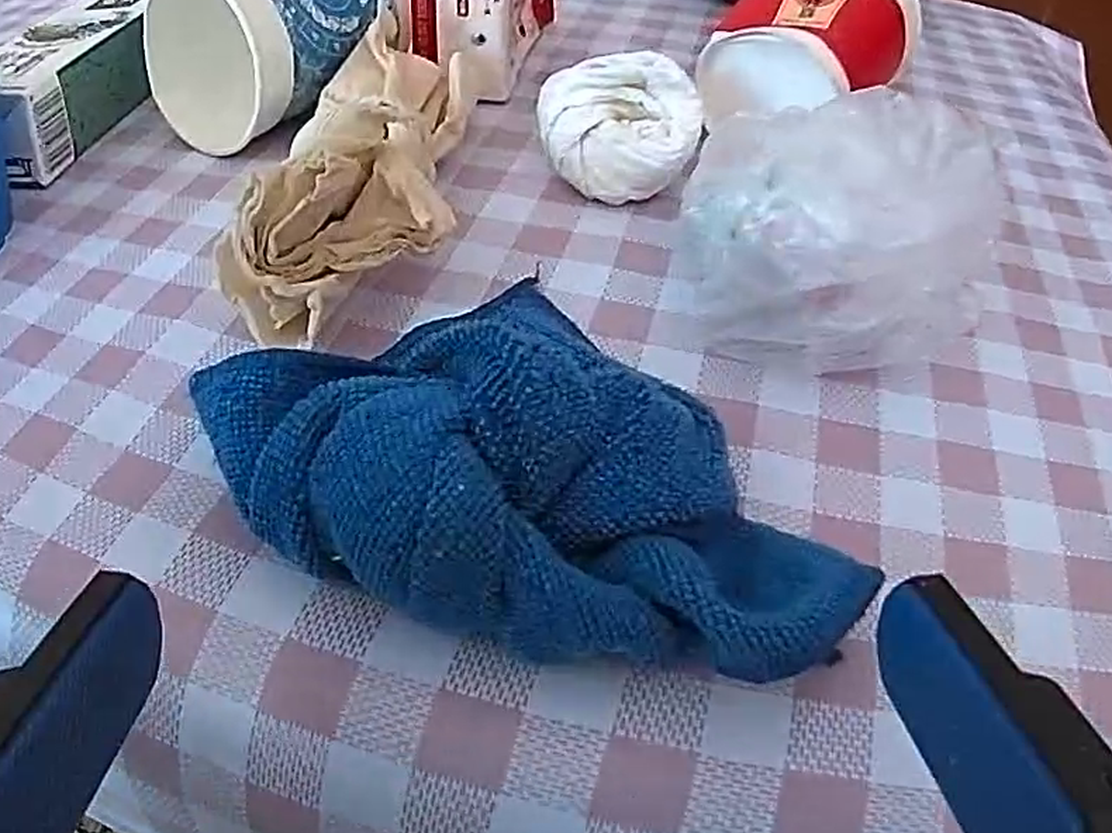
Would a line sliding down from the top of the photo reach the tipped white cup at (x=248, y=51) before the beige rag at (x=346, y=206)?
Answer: yes
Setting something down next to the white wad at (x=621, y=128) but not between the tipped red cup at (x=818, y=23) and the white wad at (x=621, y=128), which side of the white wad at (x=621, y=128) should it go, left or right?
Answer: left
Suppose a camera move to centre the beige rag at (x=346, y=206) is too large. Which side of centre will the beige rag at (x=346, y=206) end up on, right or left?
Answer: right
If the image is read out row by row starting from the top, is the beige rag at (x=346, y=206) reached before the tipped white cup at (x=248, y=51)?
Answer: no
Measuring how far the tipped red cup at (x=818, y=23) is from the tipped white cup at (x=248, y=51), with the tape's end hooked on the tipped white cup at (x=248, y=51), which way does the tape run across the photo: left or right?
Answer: right
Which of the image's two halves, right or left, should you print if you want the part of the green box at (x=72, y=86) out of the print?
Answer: right
